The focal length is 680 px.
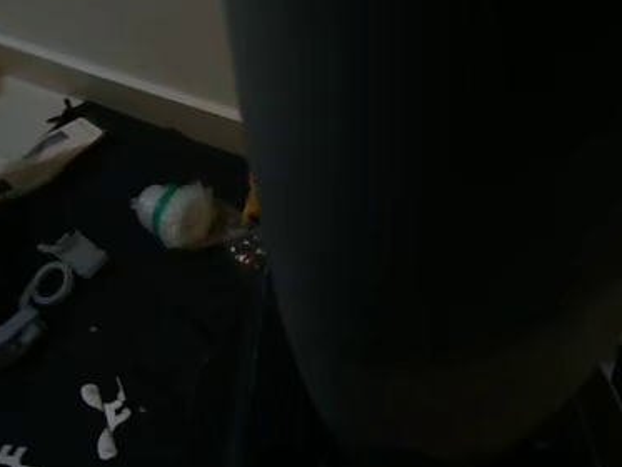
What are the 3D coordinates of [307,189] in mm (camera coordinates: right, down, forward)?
(0, -4, 53)

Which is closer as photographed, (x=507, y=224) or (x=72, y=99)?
(x=507, y=224)

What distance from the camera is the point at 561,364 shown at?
0.063 m

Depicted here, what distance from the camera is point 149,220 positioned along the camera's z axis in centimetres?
79.8

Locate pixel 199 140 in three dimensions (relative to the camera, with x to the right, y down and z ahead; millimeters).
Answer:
(-150, -124, 897)

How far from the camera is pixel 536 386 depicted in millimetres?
66

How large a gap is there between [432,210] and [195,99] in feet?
2.692

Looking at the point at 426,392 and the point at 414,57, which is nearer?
the point at 414,57

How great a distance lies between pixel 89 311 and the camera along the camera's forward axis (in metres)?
0.786

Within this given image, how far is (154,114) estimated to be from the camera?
0.903m

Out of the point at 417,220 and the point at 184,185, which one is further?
the point at 184,185

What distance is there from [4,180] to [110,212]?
0.472ft

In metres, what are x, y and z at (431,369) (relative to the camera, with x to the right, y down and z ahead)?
(0.011, 0.012, 0.062)

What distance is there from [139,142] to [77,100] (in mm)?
141

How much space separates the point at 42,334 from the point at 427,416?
2.560ft

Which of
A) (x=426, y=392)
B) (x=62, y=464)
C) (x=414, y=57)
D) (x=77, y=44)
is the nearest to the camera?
(x=414, y=57)

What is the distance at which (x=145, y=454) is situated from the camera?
691 millimetres

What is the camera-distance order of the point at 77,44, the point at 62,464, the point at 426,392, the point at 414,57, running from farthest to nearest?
the point at 77,44 → the point at 62,464 → the point at 426,392 → the point at 414,57

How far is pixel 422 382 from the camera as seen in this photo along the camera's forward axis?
6.4 cm

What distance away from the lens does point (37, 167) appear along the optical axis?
2.852 ft

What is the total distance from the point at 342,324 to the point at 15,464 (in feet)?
2.434

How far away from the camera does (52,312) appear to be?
31.15 inches
